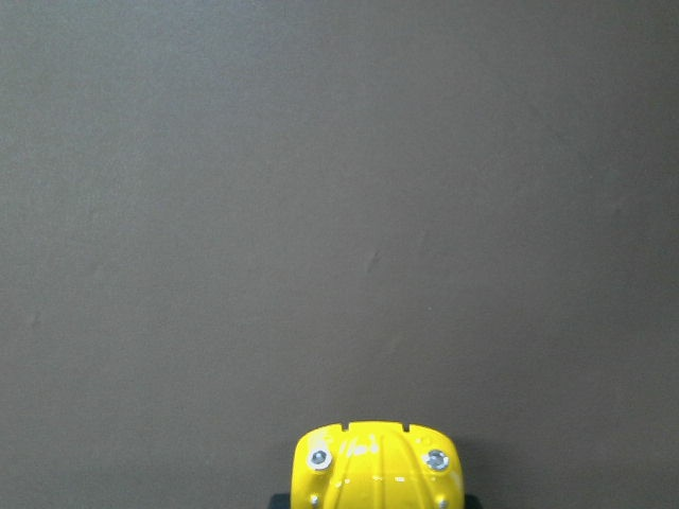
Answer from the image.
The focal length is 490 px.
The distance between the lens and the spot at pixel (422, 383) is 18 cm.
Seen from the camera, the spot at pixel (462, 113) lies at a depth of 19 cm.
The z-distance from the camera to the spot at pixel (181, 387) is 18 cm.
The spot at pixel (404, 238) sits 18 cm from the camera.
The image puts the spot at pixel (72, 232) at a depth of 19 cm.
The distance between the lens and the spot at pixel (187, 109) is 19 cm.
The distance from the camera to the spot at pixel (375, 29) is 19 cm.
